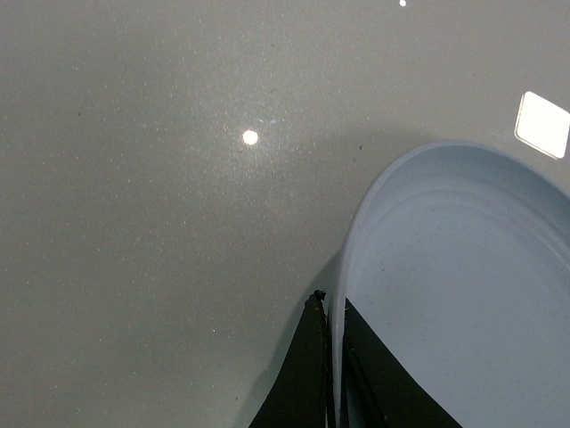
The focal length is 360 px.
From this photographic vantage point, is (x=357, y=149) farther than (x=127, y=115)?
Yes

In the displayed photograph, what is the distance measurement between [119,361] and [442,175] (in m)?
0.146

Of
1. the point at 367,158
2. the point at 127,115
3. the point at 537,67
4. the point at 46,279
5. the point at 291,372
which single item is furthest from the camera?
the point at 537,67

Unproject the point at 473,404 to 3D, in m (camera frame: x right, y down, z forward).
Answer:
(0.067, 0.066, 0.127)

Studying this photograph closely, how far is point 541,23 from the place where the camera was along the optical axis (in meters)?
0.229

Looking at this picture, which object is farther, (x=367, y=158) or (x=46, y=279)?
(x=367, y=158)

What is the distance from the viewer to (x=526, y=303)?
159 millimetres

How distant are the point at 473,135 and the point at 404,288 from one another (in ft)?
0.362

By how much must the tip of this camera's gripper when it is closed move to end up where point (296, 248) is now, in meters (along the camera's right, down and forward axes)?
(-0.005, -0.009, 0.047)

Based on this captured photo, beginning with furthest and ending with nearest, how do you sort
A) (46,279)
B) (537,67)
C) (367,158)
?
(537,67)
(367,158)
(46,279)

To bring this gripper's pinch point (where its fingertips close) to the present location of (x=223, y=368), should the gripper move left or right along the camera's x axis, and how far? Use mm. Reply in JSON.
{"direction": "left", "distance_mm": 32}

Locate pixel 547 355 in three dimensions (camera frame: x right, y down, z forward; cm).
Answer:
(11.1, 5.8, 15.0)

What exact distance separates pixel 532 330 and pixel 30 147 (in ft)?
0.721

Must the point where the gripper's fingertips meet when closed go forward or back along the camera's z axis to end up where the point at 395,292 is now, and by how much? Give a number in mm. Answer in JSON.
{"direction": "forward", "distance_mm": 29}

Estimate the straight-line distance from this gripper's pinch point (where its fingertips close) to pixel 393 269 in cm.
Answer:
4.5

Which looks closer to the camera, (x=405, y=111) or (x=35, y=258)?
(x=35, y=258)

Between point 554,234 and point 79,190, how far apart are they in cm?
21.5

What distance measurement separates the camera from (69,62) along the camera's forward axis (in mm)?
148

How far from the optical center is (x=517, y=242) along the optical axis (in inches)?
6.66

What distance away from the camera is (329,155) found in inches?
6.51

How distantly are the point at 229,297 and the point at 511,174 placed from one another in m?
0.140

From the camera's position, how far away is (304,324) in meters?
0.082

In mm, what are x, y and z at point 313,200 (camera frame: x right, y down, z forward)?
(12, -8, 157)

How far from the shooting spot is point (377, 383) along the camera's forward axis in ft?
0.223

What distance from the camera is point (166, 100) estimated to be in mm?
153

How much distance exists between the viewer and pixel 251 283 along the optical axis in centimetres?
14.1

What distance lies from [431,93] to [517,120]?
57 millimetres
